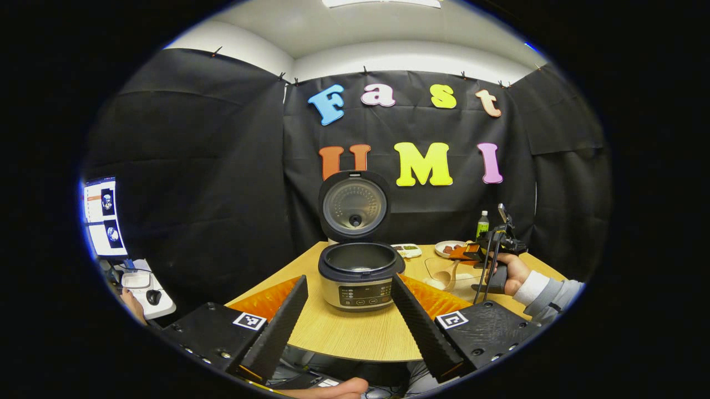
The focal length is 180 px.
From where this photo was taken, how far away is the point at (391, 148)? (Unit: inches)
Approx. 38.8 inches.
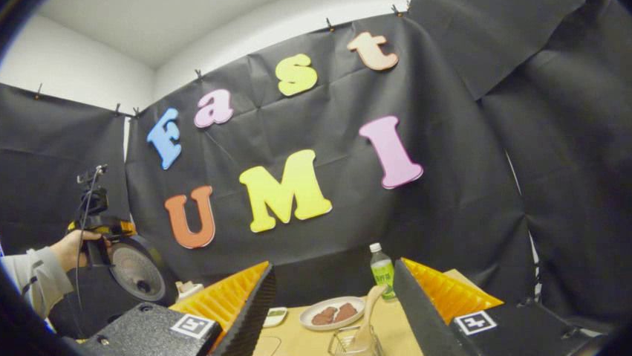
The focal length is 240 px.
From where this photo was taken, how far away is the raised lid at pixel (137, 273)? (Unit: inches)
Approx. 17.8 inches.
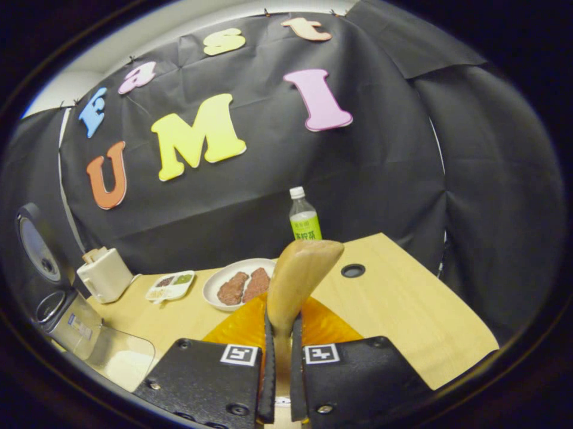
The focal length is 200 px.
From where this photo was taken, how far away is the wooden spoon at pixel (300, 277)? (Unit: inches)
Approx. 3.6 inches.
